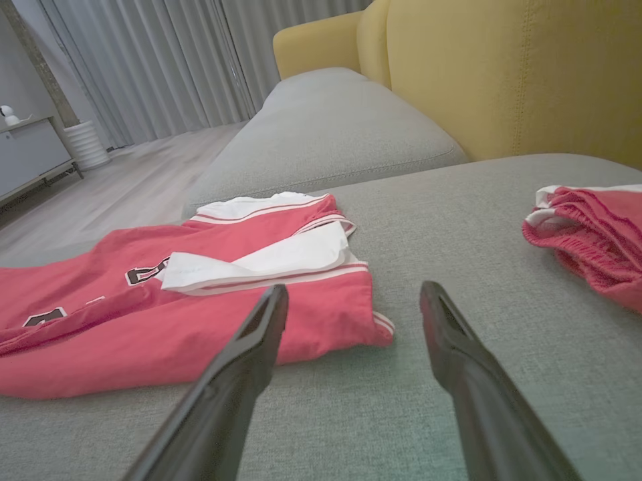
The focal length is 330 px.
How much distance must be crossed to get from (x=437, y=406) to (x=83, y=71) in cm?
435.0

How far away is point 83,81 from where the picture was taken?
344.6 centimetres

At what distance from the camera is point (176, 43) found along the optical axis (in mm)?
3277

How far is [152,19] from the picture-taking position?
3.192 metres

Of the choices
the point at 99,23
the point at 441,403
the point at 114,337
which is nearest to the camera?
the point at 441,403

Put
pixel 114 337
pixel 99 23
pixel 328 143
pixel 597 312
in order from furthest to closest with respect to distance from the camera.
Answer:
pixel 99 23 → pixel 328 143 → pixel 114 337 → pixel 597 312

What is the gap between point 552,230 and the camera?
8.00 inches

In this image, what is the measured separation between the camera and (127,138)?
3.712m

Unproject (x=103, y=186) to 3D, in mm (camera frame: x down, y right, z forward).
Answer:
(-366, -1475, 2386)

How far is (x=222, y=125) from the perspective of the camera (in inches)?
140.74

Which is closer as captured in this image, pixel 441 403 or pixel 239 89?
pixel 441 403

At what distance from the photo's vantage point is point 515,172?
35.2 cm

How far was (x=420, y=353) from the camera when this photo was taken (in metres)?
0.172

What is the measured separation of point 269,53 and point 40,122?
1.936 m

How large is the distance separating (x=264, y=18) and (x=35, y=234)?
101.71 inches

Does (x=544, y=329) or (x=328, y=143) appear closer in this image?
(x=544, y=329)

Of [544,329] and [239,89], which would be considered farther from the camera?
[239,89]

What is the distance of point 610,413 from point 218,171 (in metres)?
0.688

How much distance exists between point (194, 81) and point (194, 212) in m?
3.324

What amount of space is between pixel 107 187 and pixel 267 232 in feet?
8.048

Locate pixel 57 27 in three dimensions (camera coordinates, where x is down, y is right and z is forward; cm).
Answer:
(-193.4, -238.7, 322.2)

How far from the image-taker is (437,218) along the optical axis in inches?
11.34

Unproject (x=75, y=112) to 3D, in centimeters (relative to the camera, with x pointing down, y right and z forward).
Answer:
(-112.3, -215.8, 312.1)
